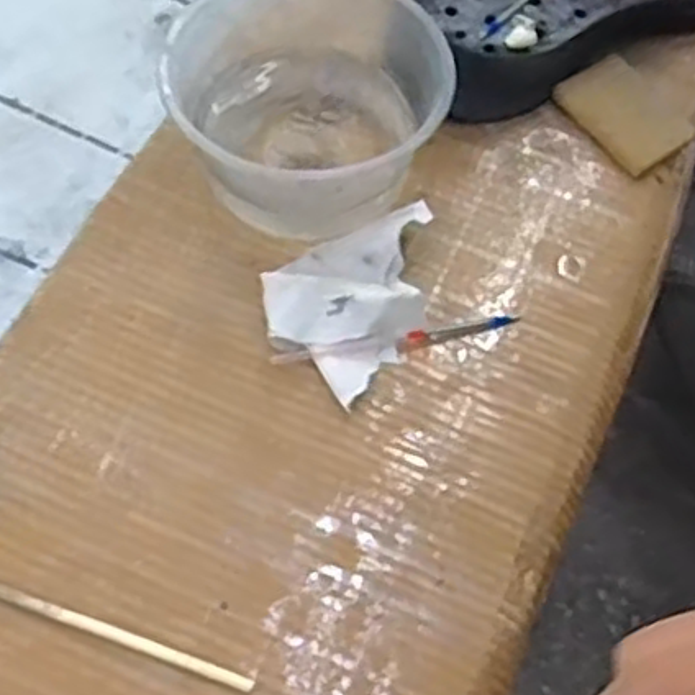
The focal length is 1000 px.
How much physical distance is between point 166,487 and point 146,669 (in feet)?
0.252

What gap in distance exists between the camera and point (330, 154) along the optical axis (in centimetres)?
52.7

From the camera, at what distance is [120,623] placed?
1.360ft

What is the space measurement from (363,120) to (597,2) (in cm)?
16.5

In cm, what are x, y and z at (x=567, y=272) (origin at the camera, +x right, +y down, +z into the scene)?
(11.4, -3.9, 51.3)

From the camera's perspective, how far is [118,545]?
43.1 cm

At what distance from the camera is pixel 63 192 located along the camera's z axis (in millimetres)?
557

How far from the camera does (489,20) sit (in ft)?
1.841

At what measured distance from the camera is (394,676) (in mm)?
412

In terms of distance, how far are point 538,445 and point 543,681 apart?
2.391ft

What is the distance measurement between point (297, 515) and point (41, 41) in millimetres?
357

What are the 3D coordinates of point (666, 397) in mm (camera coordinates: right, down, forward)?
(391, 61, 1214)

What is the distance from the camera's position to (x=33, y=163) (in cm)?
56.8

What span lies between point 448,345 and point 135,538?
17.0 cm

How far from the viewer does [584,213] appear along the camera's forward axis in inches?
20.92

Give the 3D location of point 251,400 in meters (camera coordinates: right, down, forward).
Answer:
(-0.044, 0.024, 0.466)

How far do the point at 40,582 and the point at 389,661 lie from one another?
0.147 m

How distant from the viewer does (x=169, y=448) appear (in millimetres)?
453
